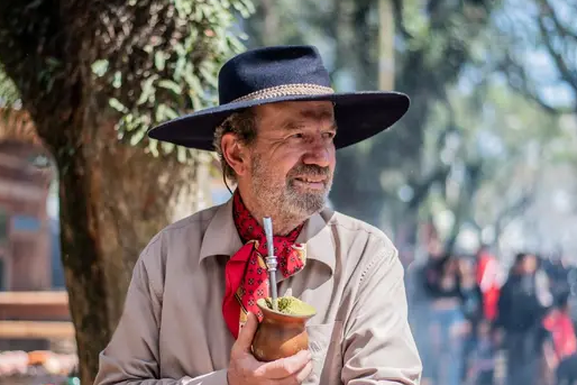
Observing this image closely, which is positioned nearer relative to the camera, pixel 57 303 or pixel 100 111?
pixel 100 111

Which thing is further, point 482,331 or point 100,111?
point 482,331

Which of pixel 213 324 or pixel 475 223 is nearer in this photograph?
pixel 213 324

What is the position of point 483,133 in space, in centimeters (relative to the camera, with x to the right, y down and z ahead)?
(949, -290, 5221)

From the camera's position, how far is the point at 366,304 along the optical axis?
278 centimetres

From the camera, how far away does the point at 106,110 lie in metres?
4.64

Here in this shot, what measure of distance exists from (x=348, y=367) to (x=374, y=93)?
801mm

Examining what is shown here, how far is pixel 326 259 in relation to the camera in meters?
2.86

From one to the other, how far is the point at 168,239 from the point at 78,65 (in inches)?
78.9

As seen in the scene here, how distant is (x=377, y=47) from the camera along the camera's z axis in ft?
68.8

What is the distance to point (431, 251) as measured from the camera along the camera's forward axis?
735 inches

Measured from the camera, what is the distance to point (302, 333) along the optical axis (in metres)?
2.51

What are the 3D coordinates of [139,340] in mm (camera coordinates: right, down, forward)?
(-400, 398, 2845)

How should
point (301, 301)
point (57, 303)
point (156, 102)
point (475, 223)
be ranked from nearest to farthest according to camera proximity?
1. point (301, 301)
2. point (156, 102)
3. point (57, 303)
4. point (475, 223)

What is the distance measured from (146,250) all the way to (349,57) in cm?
2593

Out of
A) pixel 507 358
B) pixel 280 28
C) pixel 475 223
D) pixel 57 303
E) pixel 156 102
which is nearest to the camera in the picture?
pixel 156 102

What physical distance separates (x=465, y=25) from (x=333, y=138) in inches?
936

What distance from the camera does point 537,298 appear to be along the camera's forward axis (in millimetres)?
14470

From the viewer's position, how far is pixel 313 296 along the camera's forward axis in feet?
9.29

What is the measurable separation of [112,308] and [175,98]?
975mm

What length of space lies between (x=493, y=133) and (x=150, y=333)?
52.9 meters

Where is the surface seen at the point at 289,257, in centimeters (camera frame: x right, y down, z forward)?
(0, 18, 286)

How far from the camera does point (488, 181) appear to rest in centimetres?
5380
